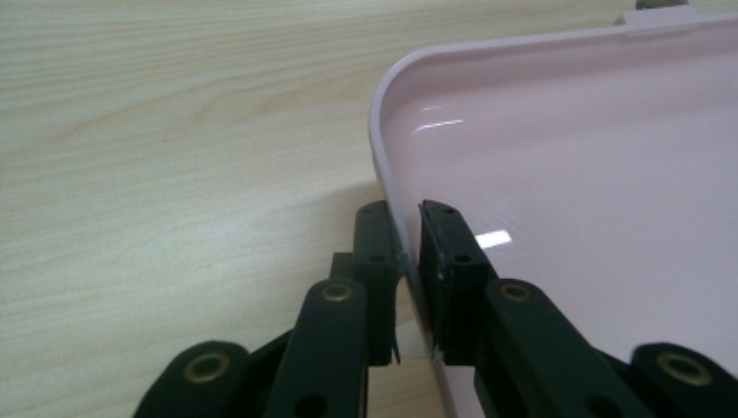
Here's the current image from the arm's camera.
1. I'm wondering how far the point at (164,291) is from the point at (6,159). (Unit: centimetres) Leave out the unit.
9.6
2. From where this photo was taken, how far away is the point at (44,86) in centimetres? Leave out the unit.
18.4
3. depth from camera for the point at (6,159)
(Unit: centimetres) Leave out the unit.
17.6
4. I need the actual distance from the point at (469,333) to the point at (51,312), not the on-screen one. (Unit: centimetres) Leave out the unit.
18.9
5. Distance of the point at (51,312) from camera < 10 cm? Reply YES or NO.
NO
